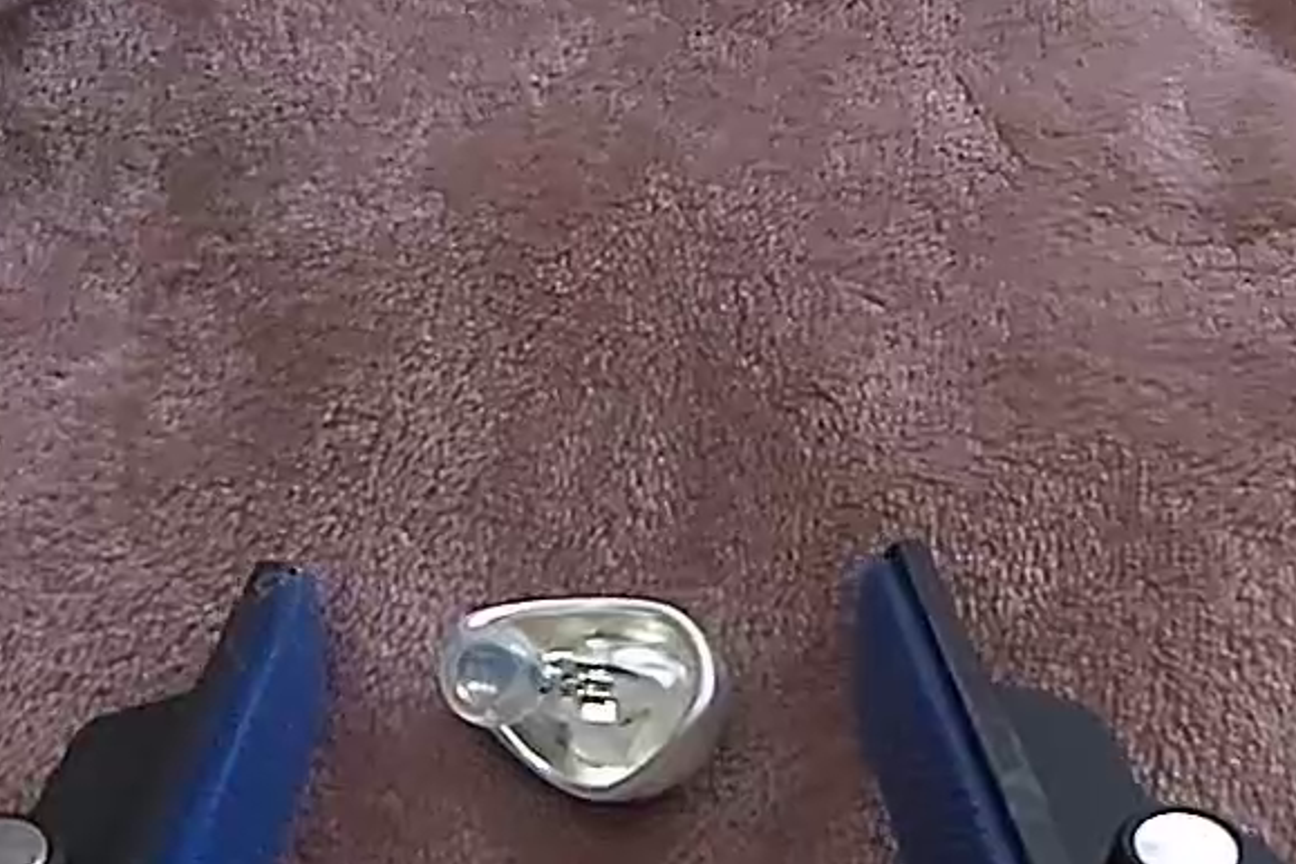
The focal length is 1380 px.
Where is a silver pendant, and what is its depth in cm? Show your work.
Position in the image: (600, 697)
Edge pixels: (446, 700), (726, 700)
Size in pixels = 726 − 446 = 280 px
True size ≈ 2.5 cm
Depth = focal length × true size / size in pixels = 1380 × 2.5 / 280 = 12.3 cm
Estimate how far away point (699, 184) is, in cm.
15.7
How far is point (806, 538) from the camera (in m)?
0.13
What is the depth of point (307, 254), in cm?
15.5
